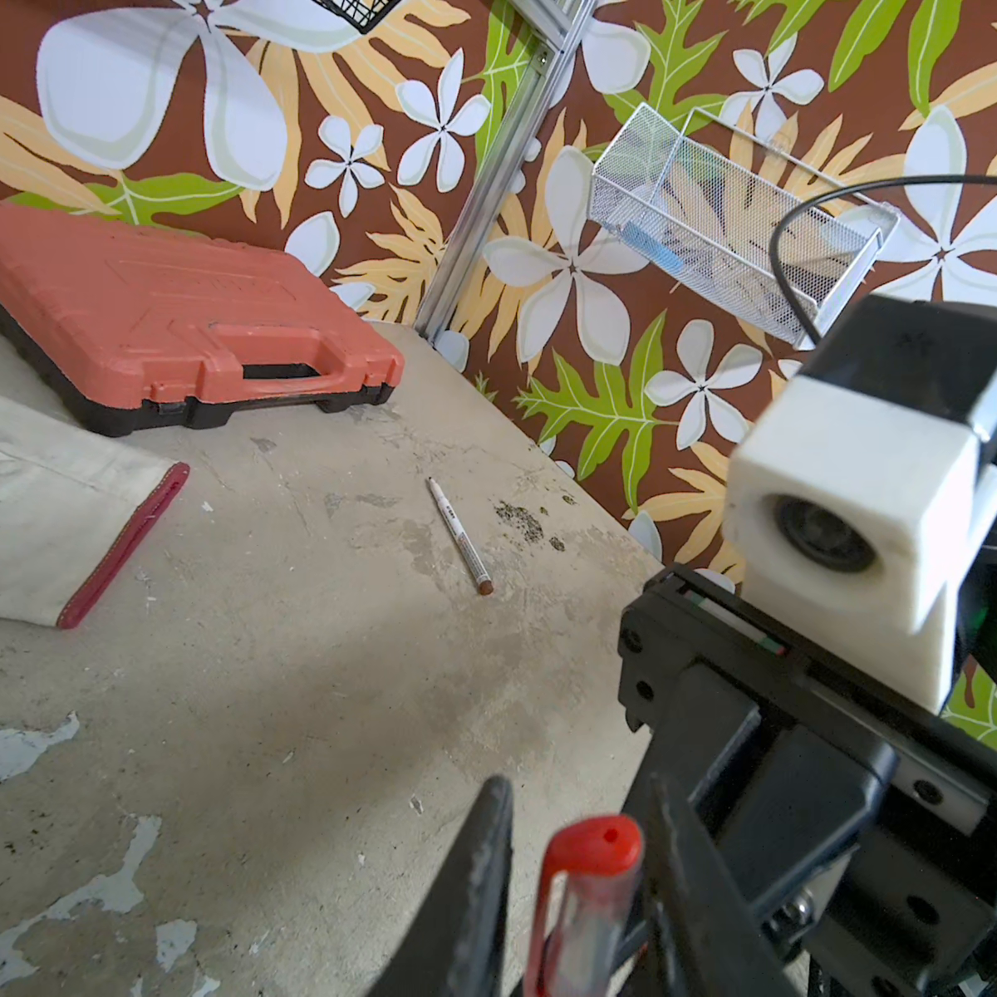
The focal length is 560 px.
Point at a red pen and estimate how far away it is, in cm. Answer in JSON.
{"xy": [595, 849], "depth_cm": 7.6}
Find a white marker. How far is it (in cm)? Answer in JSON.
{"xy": [462, 542], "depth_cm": 47.7}
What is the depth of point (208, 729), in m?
0.269
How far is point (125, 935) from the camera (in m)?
0.205
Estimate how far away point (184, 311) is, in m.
0.405
